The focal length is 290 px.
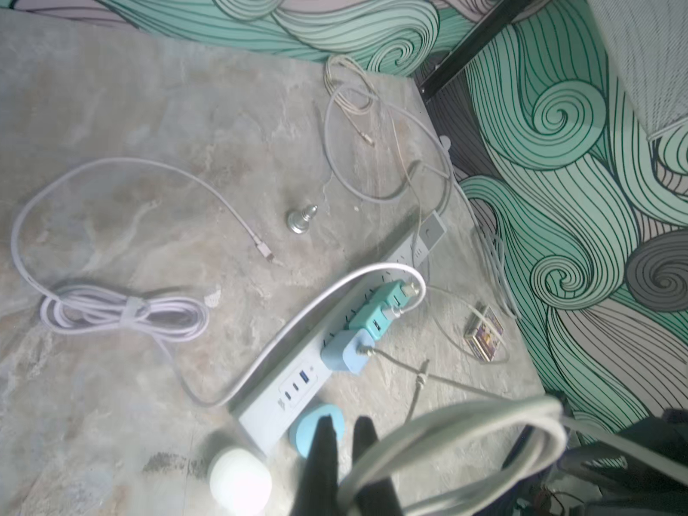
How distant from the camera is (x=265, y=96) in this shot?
41.5 cm

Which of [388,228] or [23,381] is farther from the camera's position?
[388,228]

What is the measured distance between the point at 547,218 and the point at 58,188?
761 mm

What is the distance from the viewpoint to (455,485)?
1.351 feet

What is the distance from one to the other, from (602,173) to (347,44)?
1.657 ft

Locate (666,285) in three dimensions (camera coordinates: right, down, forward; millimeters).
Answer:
(556, 45, 504)

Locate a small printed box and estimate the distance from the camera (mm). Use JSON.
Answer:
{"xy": [485, 333], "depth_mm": 518}

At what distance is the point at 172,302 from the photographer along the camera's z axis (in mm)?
280

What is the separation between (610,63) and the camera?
491mm

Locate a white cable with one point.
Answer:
(469, 415)

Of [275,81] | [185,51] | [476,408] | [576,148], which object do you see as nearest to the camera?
[476,408]

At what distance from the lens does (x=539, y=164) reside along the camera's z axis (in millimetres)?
594

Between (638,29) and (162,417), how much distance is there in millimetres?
731

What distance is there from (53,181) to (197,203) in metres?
0.117

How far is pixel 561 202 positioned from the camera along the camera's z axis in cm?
58.2

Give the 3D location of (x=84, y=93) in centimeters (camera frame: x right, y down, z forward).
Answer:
(-26.1, -15.5, 29.0)

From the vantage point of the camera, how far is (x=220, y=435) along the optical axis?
27.3 cm

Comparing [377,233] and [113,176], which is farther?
[377,233]

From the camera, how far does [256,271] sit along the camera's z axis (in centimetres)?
33.7
